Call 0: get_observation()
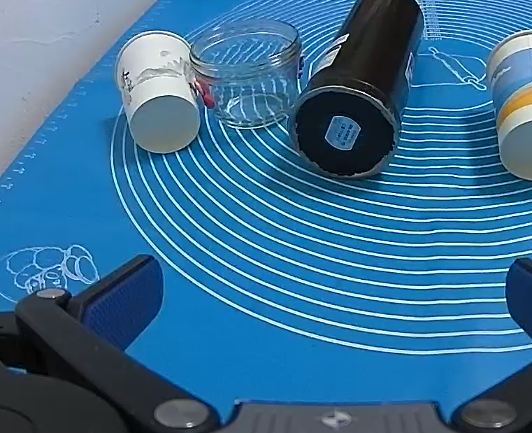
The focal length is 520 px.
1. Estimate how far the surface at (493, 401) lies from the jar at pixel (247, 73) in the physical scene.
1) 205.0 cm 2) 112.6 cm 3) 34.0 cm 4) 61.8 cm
3
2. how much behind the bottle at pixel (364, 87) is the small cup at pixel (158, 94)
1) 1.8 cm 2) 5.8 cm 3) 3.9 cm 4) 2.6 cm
2
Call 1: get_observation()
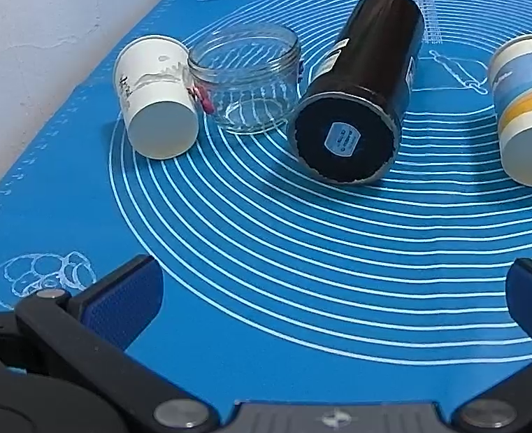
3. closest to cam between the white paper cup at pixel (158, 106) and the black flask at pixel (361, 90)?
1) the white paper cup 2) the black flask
2
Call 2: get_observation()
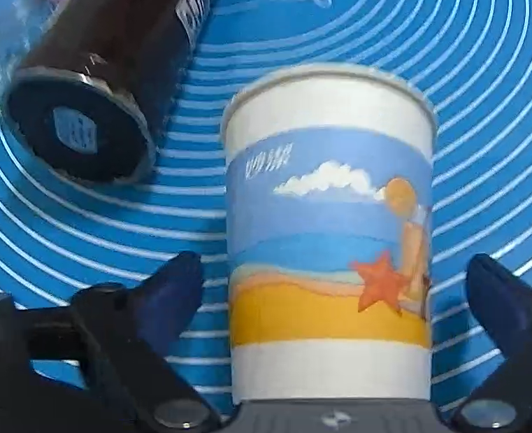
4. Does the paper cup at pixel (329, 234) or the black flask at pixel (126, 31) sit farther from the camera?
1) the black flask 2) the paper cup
1
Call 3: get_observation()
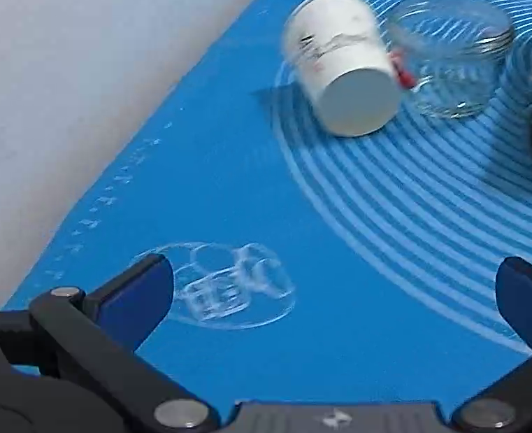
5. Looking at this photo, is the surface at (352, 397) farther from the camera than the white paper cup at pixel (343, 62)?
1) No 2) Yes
1
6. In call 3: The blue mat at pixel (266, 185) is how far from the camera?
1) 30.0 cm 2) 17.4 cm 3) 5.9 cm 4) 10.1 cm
1
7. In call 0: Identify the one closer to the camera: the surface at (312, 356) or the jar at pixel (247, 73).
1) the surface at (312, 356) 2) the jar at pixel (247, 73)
1
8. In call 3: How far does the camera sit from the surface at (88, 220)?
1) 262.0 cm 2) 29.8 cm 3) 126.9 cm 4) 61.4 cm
2
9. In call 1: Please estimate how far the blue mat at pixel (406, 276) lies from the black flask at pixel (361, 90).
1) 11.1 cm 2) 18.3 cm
1
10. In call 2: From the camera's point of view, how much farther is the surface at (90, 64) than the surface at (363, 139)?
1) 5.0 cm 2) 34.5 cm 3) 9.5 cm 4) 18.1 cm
1
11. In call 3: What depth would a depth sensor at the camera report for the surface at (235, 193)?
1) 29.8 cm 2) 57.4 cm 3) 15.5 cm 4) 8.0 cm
1
